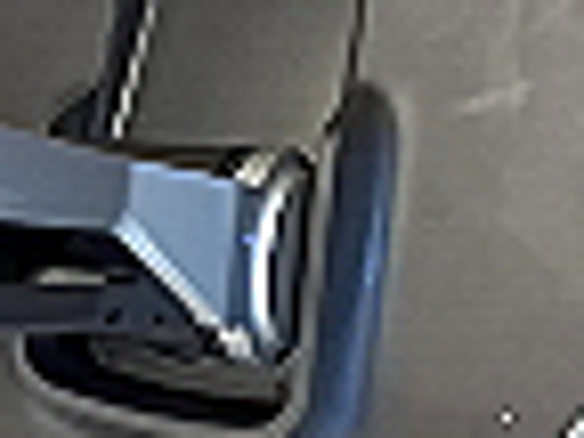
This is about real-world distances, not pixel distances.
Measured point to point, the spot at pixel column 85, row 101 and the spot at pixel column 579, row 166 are 13.1 in apart.
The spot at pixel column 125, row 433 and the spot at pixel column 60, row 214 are 9.4 in apart.
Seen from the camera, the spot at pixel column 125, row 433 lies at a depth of 18.2 in.
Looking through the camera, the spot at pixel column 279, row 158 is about 15.3 in away.
